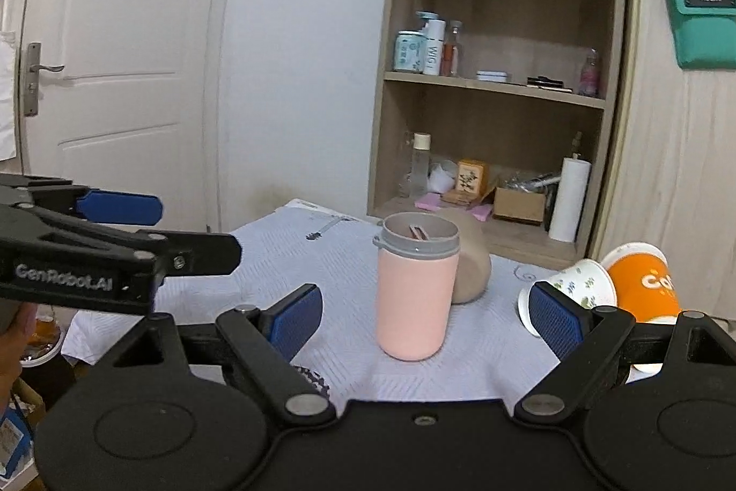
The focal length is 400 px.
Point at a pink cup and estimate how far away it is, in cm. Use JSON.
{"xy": [416, 266], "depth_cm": 28.1}
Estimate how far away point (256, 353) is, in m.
0.071
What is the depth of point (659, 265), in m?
0.375
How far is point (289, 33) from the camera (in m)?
1.249
